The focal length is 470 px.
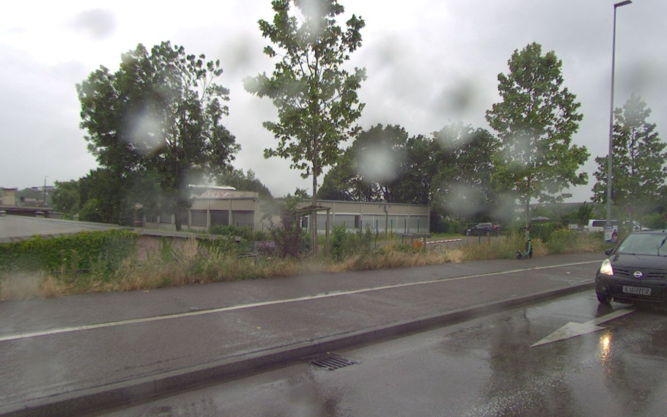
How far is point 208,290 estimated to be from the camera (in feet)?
26.3

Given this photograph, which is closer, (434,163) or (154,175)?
(154,175)

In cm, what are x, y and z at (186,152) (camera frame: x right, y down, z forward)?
(-1117, -411, 3484)

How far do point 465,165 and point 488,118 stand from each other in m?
47.9

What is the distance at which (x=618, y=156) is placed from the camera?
28.9 m

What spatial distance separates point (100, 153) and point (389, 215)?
37.4 metres

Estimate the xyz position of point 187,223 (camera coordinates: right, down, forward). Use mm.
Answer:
(-18096, 1775, 56539)

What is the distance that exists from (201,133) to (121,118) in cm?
611

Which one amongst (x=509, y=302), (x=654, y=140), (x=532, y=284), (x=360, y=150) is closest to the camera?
(x=509, y=302)

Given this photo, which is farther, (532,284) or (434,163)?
(434,163)

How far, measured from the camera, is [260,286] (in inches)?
339

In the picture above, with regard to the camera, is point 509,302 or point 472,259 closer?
point 509,302

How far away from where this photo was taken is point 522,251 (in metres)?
17.3

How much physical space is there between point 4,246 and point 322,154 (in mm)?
12019

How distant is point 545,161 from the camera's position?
19678 millimetres

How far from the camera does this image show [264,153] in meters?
11.9

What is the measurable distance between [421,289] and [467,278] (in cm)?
250

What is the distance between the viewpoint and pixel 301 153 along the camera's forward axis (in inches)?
553

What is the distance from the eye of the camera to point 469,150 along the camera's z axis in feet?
212

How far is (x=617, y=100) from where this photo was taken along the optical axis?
24.7 m

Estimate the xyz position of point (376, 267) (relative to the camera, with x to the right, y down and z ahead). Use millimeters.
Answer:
(1108, 1492, 12340)

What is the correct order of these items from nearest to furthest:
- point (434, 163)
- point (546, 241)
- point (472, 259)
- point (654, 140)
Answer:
1. point (472, 259)
2. point (546, 241)
3. point (654, 140)
4. point (434, 163)

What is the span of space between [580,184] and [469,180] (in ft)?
182
